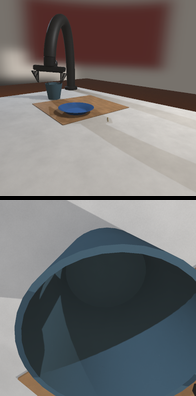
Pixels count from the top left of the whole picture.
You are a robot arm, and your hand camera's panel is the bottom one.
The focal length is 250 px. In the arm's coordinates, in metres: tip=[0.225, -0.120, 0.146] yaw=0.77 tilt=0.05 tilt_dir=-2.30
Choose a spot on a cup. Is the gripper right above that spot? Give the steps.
Cup: pixel (117, 320)
Where the gripper would land: (82, 303)
Gap right in the picture ≈ 0.025 m
Gap up in the picture ≈ -0.006 m
Picture right, in the arm's axes = (cos(yaw), sin(yaw)) = (cos(0.77), sin(0.77)) = (0.718, 0.696)
Picture up, in the arm's axes = (-sin(yaw), cos(yaw)) = (-0.696, 0.718)
Move = gap right * picture right + gap up * picture up = 0.025 * (0.718, 0.696) + (-0.006) * (-0.696, 0.718) = (0.022, 0.013) m
Target = tip + move = (0.225, -0.120) + (0.022, 0.013) = (0.247, -0.107) m
Distance to move = sqrt(0.022^2 + 0.013^2) = 0.026 m
Lined up (within 0.02 m)? 0.026 >= 0.02, so no
